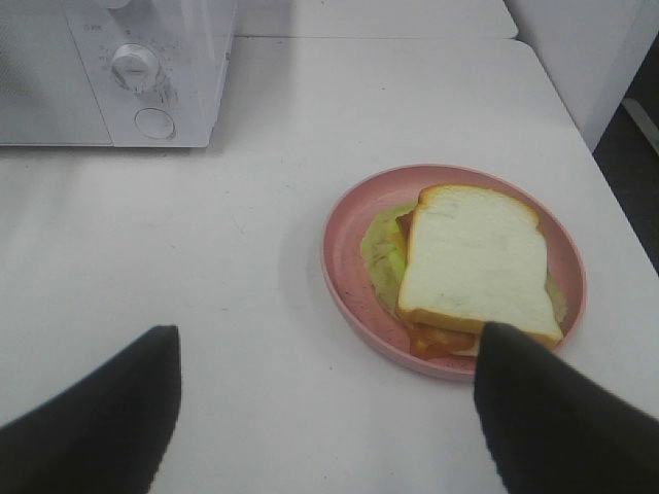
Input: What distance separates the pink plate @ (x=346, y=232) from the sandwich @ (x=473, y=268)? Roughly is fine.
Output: around 5 inches
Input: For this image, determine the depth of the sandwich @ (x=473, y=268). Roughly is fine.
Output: around 15 inches
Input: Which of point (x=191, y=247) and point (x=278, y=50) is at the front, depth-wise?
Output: point (x=191, y=247)
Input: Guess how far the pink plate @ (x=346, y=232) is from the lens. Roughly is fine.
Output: around 18 inches
